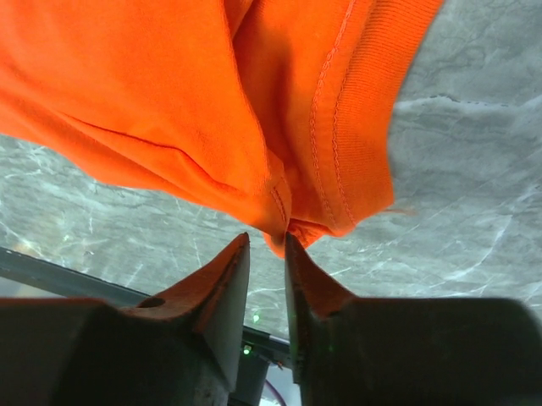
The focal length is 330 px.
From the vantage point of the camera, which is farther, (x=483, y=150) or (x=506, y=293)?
(x=506, y=293)

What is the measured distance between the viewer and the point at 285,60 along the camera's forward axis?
0.10 m

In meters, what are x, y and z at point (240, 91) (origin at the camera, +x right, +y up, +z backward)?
(-0.012, 0.034, -0.104)

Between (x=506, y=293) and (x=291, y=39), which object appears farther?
(x=506, y=293)

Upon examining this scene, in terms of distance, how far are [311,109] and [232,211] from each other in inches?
2.19

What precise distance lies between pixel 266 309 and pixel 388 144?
226 millimetres

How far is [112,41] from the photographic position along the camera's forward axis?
96 mm

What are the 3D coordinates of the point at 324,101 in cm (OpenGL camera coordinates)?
(1.6, 3.3, -11.1)

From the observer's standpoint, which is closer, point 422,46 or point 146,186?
point 422,46

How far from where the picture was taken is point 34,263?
15.22 inches

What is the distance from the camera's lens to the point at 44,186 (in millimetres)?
233

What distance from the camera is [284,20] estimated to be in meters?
0.09

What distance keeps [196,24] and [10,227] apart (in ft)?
1.10

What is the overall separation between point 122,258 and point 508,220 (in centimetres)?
29.4

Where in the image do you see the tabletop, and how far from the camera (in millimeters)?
(473, 170), 129 millimeters

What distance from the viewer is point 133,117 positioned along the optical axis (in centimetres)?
11.9

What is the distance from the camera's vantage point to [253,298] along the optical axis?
0.29 m

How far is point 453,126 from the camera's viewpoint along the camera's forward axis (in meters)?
0.12
